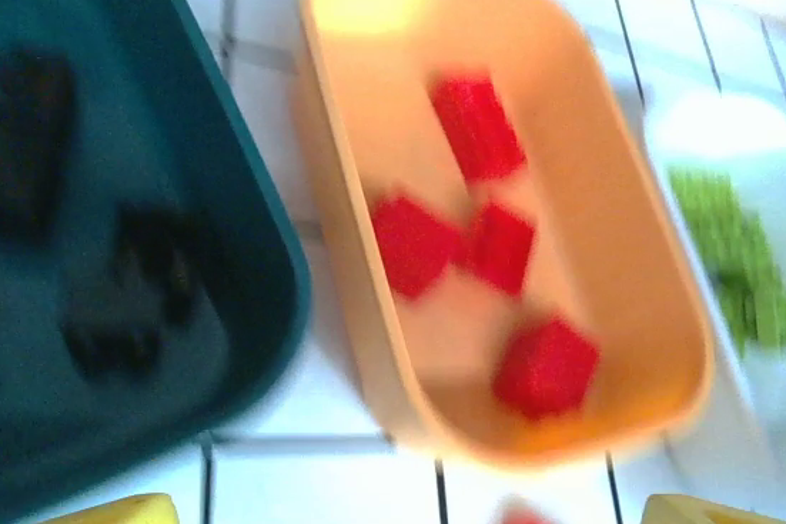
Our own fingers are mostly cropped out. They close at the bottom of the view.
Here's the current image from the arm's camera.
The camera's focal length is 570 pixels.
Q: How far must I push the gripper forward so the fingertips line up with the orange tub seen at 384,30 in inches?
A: 10.4
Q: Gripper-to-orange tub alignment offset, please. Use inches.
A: left: 0.4, up: 3.0
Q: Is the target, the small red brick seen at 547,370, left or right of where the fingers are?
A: right
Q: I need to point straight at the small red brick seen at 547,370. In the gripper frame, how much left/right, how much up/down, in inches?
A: right: 2.5, down: 2.5
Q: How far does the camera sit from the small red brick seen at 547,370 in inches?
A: 10.0
